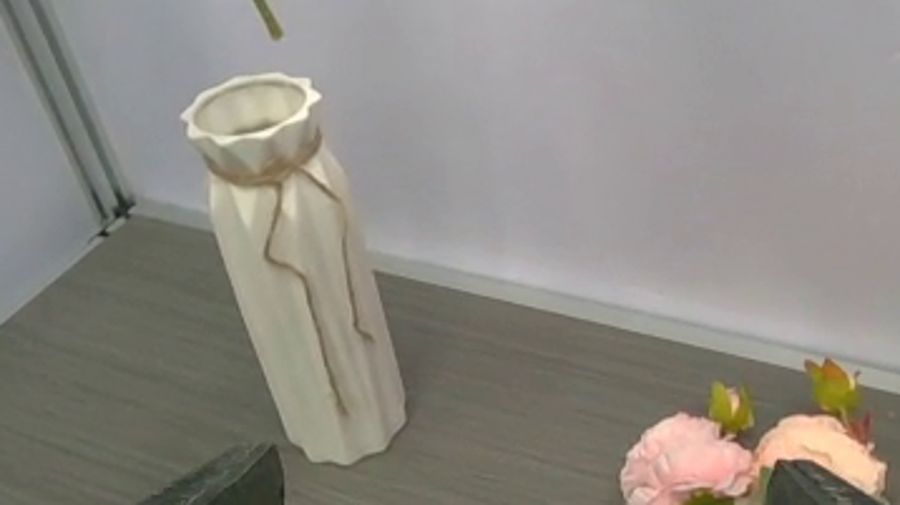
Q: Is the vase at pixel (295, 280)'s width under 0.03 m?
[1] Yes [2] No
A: [2] No
